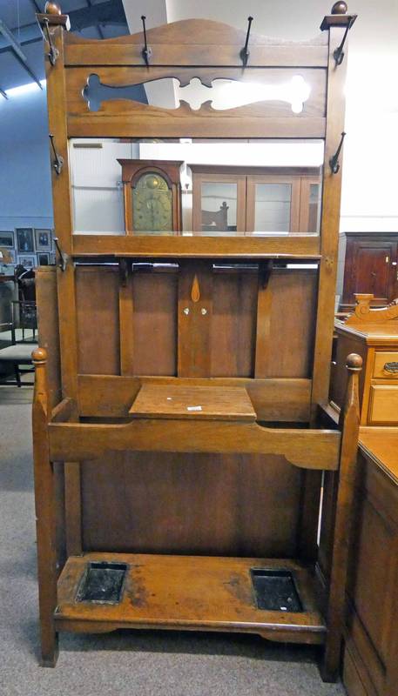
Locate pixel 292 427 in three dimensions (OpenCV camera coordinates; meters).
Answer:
(0.35, 0.30, 1.53)

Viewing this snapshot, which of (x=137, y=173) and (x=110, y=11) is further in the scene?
(x=110, y=11)

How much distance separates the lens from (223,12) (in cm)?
263

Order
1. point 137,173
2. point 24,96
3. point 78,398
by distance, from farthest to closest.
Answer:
point 24,96 → point 137,173 → point 78,398

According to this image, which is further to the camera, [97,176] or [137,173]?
[137,173]

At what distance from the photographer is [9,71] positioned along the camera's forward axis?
6.93 m

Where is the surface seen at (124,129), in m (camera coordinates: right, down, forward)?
(-0.25, -0.72, 1.34)

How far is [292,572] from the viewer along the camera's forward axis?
1522 mm

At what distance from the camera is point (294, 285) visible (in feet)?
4.75

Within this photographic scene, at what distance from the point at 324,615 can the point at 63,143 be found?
5.77 ft

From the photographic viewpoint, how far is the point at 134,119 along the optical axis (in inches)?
52.6

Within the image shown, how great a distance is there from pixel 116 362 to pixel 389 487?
974mm

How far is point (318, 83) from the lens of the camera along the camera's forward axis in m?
1.30

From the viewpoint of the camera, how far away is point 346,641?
1.27m

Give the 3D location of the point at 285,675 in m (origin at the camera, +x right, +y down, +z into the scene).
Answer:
(0.27, 1.04, 1.29)

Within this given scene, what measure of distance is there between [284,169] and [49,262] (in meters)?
7.89

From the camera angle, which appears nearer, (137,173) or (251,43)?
(251,43)

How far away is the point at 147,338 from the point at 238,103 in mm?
2991

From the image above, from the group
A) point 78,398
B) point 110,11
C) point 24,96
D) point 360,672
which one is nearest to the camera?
point 360,672

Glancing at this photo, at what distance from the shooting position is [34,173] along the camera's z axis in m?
8.55

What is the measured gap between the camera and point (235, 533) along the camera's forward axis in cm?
161

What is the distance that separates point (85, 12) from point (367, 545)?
688cm

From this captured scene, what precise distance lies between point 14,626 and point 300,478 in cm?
116
